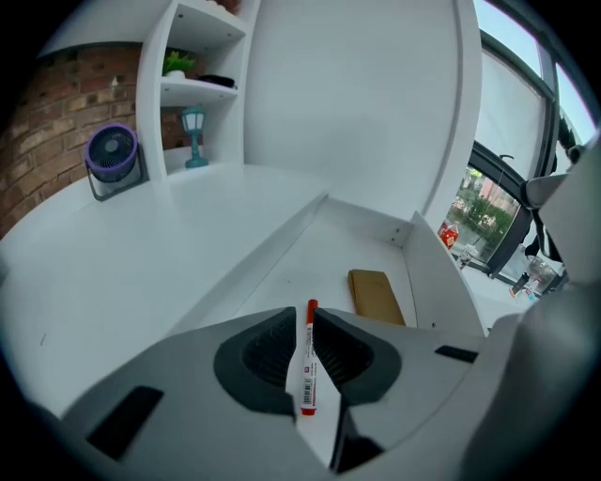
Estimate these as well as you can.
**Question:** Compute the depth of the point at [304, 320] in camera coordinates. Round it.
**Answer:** 18 centimetres

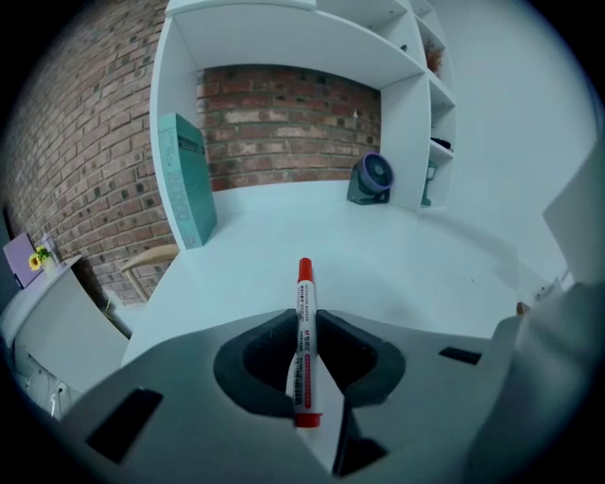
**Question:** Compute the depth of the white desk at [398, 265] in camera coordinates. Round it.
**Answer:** 20 centimetres

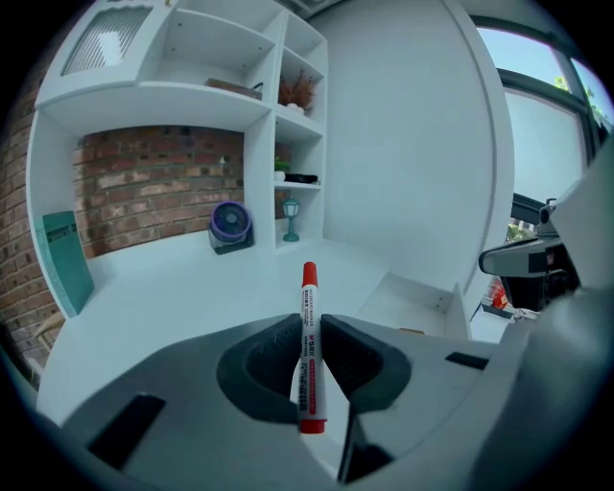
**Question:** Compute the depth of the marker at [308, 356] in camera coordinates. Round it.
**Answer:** 9 centimetres

